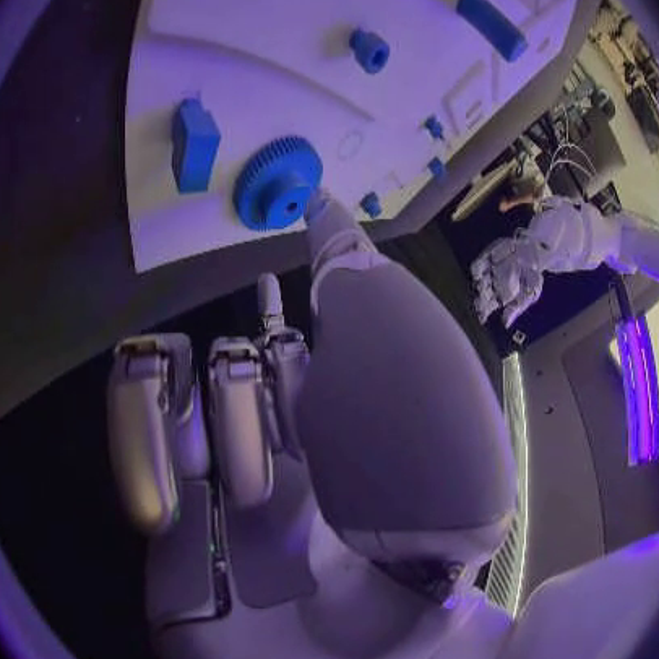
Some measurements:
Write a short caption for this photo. Robot hand reaching for a blue gear
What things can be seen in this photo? A robot hand, a second robotic hand, a blue gear, several other blue parts, a white board and a glowing purple light strip.
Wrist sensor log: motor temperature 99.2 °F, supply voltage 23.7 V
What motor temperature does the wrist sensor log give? The motor temperature is 99.2 °F.
For my depth test, please say which of pixel <520, 333> and pixel <333, 163> is the farther object. pixel <520, 333>
Between pixel <526, 331> and the small blue block at <193, 143>, which is further from where the shot was taken? pixel <526, 331>
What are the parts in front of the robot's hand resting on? A white board
Work out how far pixel <478, 333> is from the camera's viewpoint. (Unit: centimeters) 186.8
